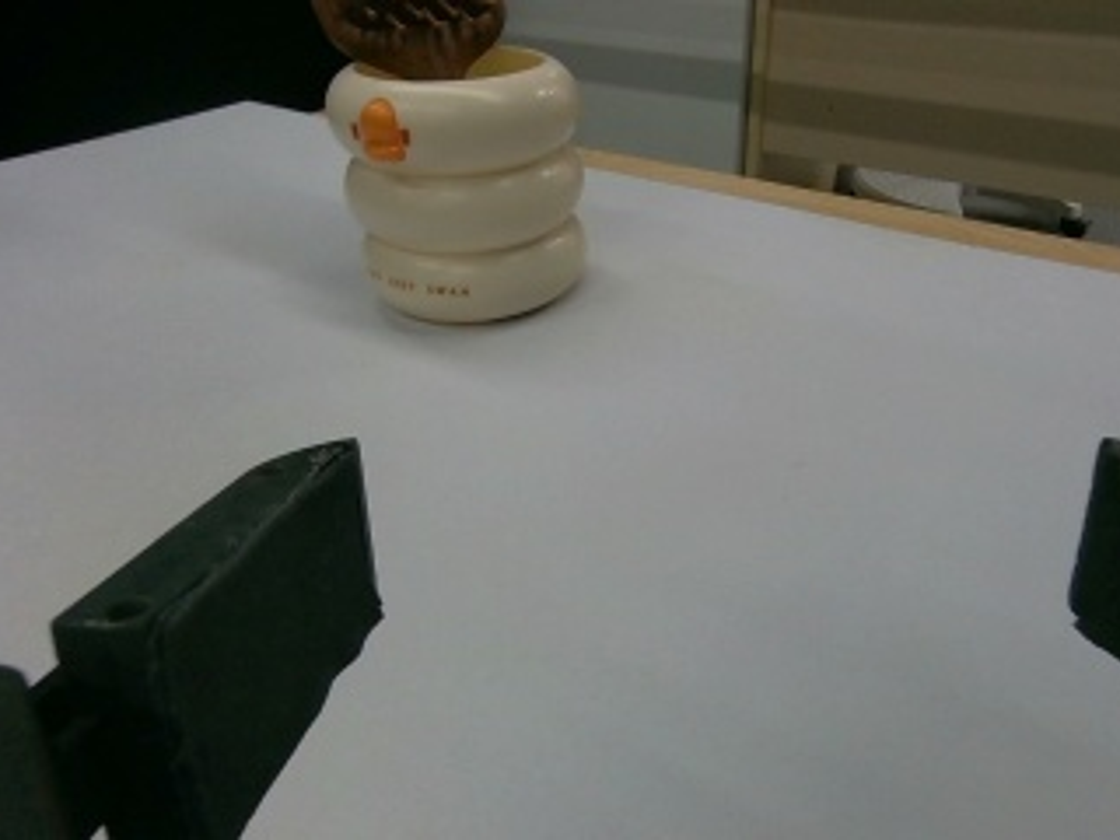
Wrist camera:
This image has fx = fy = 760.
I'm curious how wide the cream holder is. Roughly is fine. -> 10 centimeters.
